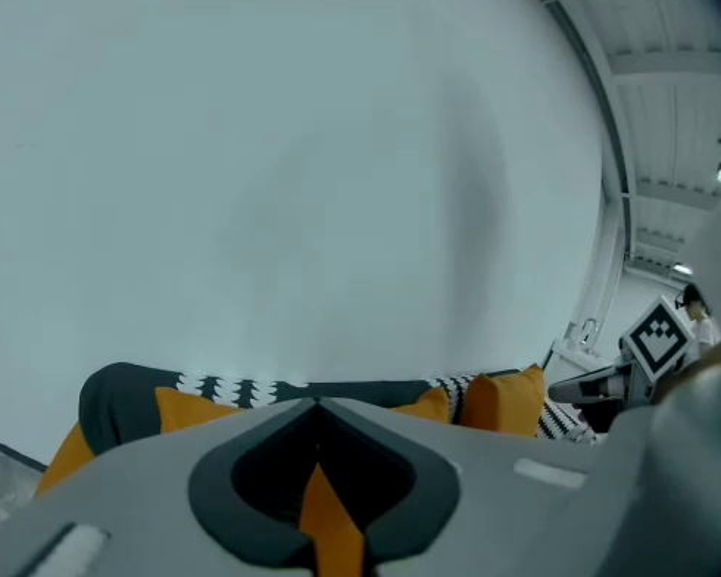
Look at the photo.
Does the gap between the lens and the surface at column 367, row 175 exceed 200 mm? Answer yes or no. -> yes
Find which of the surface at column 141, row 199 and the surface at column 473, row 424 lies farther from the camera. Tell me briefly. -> The more distant is the surface at column 473, row 424.
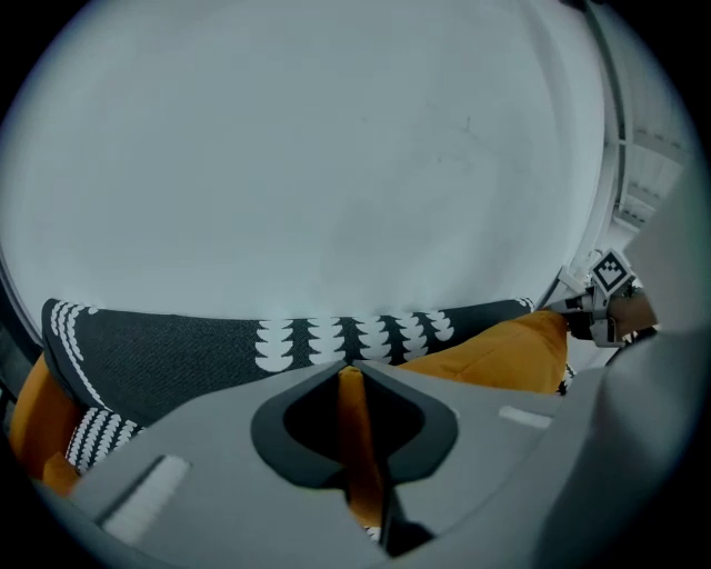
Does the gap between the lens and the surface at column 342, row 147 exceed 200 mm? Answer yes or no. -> no
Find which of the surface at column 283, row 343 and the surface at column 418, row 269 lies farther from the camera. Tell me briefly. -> The more distant is the surface at column 418, row 269.
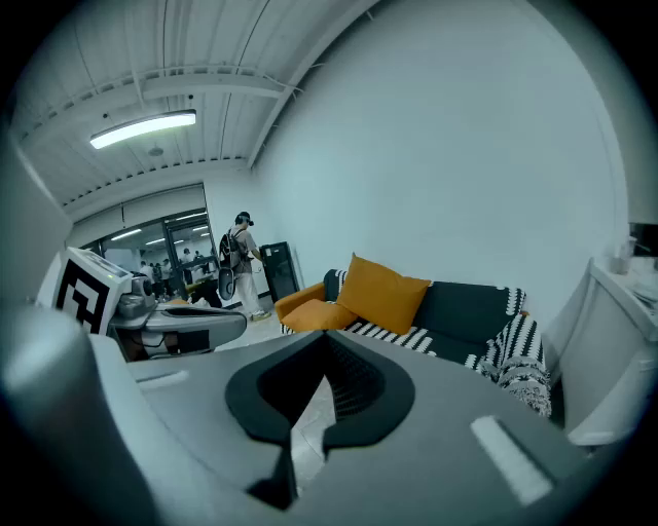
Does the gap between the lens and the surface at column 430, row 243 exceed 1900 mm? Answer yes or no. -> no
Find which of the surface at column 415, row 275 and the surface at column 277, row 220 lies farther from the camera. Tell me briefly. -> The more distant is the surface at column 277, row 220.
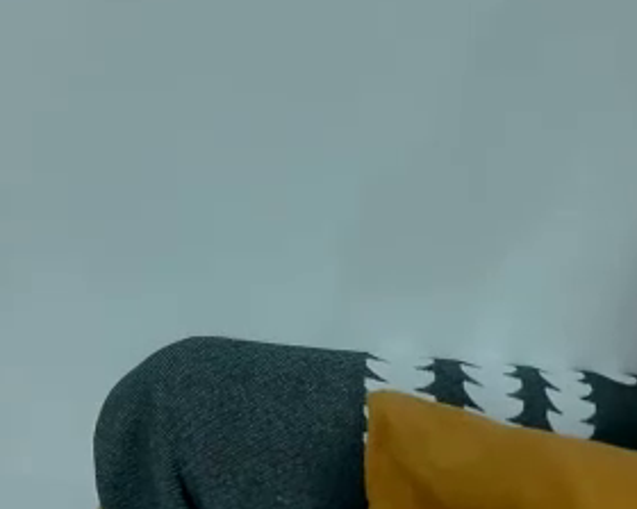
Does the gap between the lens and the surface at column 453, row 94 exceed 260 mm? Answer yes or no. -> no
